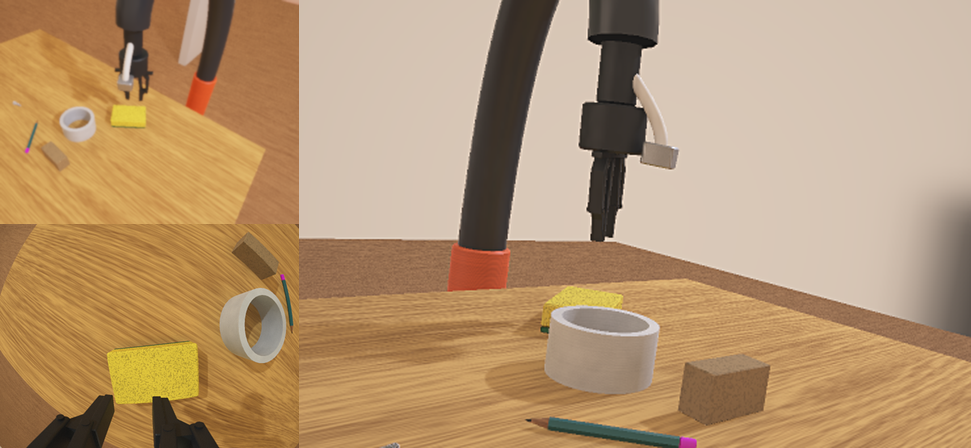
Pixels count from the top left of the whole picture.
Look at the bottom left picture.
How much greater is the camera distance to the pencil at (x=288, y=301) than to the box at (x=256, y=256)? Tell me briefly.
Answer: By about 1.1 inches.
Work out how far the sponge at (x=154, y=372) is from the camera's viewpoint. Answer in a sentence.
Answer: I'd say 6.0 inches.
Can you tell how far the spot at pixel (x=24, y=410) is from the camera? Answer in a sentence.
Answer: I'd say 39.3 inches.
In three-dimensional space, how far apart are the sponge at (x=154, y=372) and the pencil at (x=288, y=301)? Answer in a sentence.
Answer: The distance is about 10.9 inches.
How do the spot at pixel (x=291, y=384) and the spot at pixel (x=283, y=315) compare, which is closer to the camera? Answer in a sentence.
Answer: The nearer one is the spot at pixel (x=283, y=315).
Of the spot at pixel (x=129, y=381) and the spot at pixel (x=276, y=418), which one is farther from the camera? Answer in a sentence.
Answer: The spot at pixel (x=276, y=418) is farther.
